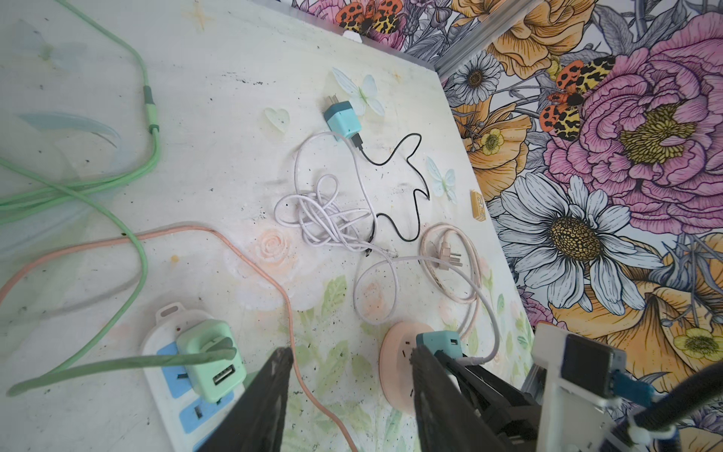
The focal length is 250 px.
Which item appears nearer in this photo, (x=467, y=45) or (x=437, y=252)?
(x=437, y=252)

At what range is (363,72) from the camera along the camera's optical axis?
1.566 feet

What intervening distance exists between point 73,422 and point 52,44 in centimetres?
27.2

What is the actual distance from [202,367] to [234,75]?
294mm

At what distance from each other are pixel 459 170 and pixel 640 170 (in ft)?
1.087

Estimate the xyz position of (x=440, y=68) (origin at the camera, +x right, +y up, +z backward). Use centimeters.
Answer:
(25.4, 40.1, -73.1)

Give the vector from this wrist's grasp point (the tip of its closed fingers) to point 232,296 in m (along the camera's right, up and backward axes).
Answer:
(-0.113, -0.019, -0.146)

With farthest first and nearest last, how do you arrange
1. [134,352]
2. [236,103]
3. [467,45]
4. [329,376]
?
[467,45], [236,103], [329,376], [134,352]

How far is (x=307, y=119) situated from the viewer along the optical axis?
35.9cm

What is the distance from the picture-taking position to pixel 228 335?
16.4 centimetres

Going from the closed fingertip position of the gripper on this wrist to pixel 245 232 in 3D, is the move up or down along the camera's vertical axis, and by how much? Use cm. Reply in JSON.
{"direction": "up", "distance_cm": 3.7}

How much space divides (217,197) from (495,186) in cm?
69.2

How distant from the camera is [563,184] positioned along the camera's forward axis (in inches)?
23.24

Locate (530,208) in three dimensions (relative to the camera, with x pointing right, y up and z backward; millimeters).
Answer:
(453, 21, -646)

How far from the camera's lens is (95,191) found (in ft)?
0.650

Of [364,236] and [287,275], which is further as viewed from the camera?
[364,236]

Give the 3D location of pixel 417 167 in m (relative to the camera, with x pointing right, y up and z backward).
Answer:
(0.128, 0.093, -0.501)

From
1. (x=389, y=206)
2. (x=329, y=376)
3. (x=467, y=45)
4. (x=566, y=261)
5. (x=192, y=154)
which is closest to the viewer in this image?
(x=192, y=154)

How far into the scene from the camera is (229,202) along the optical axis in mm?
262

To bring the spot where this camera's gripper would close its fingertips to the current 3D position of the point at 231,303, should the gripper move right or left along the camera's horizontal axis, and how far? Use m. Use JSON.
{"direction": "left", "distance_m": 0.113}

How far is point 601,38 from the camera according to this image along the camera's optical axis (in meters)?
0.511

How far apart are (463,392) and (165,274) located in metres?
0.288

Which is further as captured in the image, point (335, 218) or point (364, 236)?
point (364, 236)

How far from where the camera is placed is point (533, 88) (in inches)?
23.77

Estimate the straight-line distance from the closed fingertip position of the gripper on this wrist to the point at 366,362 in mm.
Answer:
243

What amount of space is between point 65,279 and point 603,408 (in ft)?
1.232

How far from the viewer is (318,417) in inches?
10.15
